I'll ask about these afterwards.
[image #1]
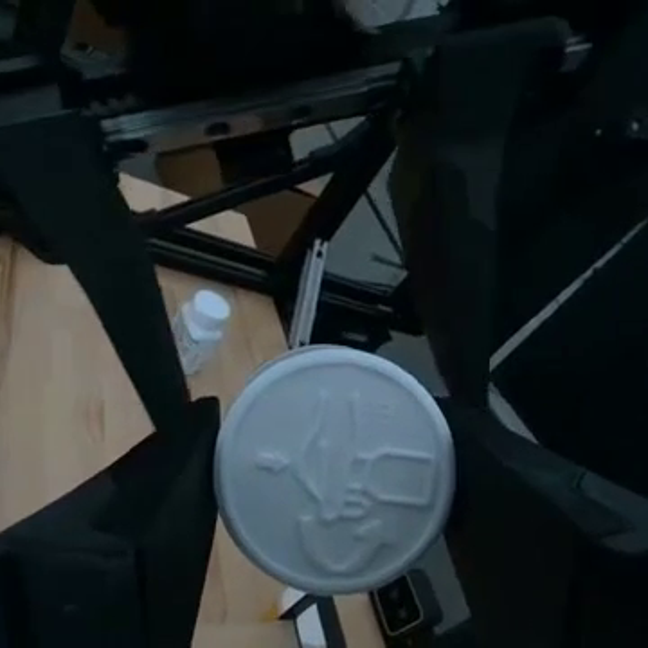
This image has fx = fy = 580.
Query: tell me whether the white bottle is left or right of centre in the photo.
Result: Left
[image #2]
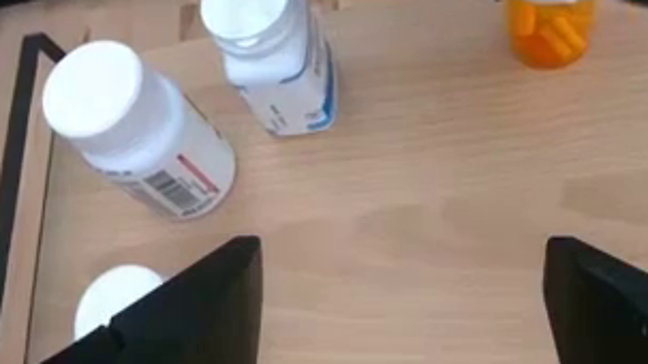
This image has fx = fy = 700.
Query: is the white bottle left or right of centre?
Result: Left
